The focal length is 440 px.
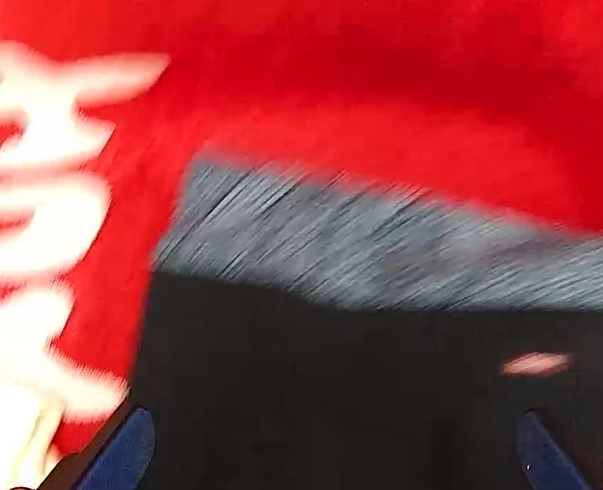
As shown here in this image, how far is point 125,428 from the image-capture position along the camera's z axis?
3.79 inches

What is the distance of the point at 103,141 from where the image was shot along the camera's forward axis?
0.756 feet

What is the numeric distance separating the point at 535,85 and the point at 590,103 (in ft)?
0.110

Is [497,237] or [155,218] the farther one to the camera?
[155,218]

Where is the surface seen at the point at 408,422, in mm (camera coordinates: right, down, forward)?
(35, 58, 130)

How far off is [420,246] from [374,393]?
0.056 m

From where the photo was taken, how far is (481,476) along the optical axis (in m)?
0.121

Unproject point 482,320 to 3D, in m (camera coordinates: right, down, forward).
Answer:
(0.065, 0.026, 0.144)

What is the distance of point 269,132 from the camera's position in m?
0.214

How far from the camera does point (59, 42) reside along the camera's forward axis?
7.29 inches

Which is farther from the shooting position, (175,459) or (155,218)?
(155,218)

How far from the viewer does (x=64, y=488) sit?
69 mm

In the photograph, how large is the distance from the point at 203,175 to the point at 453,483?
14.5cm

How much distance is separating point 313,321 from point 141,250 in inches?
3.75

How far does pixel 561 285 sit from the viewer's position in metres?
0.151

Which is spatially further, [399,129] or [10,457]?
[399,129]

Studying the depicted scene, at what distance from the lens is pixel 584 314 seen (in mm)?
144

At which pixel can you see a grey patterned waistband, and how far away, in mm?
(399, 251), 155 mm
